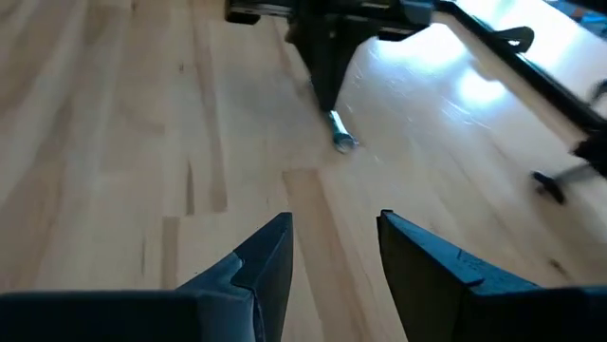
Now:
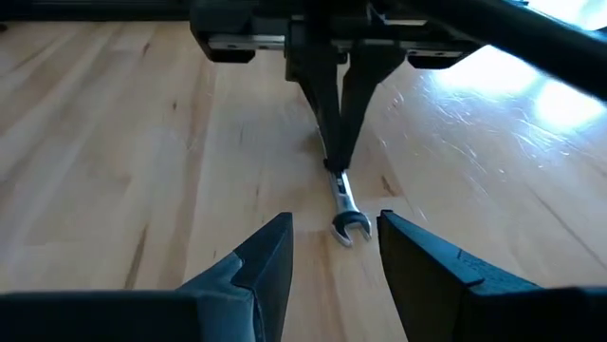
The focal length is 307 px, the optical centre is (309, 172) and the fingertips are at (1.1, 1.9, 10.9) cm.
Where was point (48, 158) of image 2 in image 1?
[87, 107]
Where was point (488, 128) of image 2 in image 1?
[421, 102]
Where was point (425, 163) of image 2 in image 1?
[379, 125]
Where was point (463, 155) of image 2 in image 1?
[404, 121]
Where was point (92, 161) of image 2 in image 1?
[126, 111]
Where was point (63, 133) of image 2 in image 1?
[90, 86]
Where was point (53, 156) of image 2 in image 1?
[90, 106]
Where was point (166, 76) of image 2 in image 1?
[164, 37]
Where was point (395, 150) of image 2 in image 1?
[358, 114]
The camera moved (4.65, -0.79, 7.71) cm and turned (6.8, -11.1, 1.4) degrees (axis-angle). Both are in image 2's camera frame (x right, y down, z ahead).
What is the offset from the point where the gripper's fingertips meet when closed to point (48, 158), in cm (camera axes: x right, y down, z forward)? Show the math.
Match in image 1: (87, 107)
Lens distortion: small
With the camera's turn undone = (87, 107) rotated by (-6.8, 11.1, -1.4) degrees = (169, 153)
Disparity in x = 169 − 48 = 121 px
Pixels from centre = 169 − 309 = -140 px
Depth = (focal length × move right − pixels from centre × move ahead) / disparity = (307 × 4.65 − (-140) × 7.71) / 121 = (1427.55 − (-1079.4)) / 121 = 2506.95 / 121 = 20.7 cm
Right of the camera ≈ -17.8 cm
Down from the camera ≈ -1.0 cm
From the fingertips = (right, down, depth) − fingertips = (-17.8, -1.0, 20.7) − (1.1, 1.9, 10.9) = (-18.9, -2.9, 9.8) cm
Between the fingers? no
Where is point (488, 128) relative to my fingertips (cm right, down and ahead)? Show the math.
Match in image 1: (421, 102)
Lens distortion: small
With the camera's turn undone = (421, 102) rotated by (-6.8, 11.1, -1.4) degrees = (490, 131)
Disparity in y = 131 − 128 = 3 px, too small to triangulate
Depth by eye ≈ 25.6 cm
Right of the camera ≈ 15.1 cm
Down from the camera ≈ -3.7 cm
From the fingertips = (right, down, depth) − fingertips = (15.1, -3.7, 25.6) − (1.1, 1.9, 10.9) = (14.0, -5.6, 14.7) cm
Between the fingers? no
